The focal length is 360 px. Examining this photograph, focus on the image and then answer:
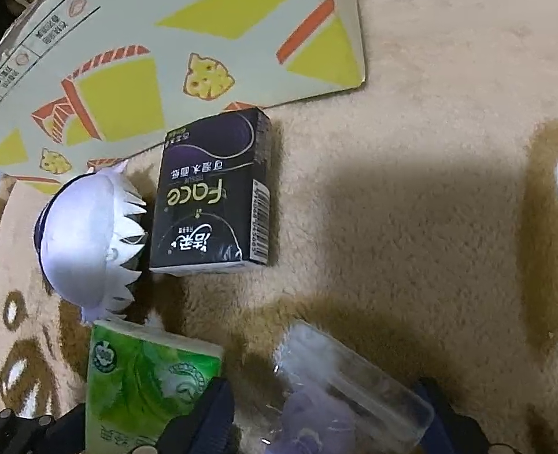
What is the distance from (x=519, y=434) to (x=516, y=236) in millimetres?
70

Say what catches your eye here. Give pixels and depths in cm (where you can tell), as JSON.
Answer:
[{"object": "clear zip bag", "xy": [347, 417]}, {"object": "rug", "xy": [527, 198], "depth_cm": 10.9}]

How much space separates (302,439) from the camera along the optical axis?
0.327ft

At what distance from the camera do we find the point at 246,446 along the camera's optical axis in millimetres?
123

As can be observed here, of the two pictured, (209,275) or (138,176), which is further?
(138,176)

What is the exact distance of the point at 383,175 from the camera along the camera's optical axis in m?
0.135

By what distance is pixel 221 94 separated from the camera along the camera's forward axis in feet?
0.516

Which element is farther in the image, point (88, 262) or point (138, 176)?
point (138, 176)

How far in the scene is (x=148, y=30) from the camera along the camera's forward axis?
11.9cm

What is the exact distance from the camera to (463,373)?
100 mm

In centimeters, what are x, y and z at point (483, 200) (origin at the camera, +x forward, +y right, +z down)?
(11.6, 7.4, -1.3)

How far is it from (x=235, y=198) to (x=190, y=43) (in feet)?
0.223

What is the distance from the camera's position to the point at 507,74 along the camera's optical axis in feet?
0.418

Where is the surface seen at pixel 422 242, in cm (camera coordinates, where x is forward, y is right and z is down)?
(12.1, 5.1, 0.5)

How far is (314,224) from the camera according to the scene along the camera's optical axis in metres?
0.141

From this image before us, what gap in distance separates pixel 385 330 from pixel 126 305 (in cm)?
11.7

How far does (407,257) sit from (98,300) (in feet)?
0.451

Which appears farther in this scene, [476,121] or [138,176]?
[138,176]
